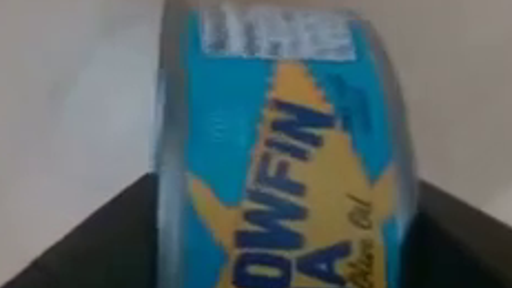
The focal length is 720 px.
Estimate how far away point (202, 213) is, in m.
0.084
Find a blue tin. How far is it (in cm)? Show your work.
Position in the image: (284, 235)
Edges: (158, 236), (404, 248)
Size in the image = sqrt((404 - 158)^2 + (248 - 236)^2) = 246 px
Actual size ≈ 3.0 cm
Distance = focal length * actual size / size in the image = 720 * 3.0 / 246 = 8.8 cm
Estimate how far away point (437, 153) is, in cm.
16.9
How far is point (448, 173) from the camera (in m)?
0.172
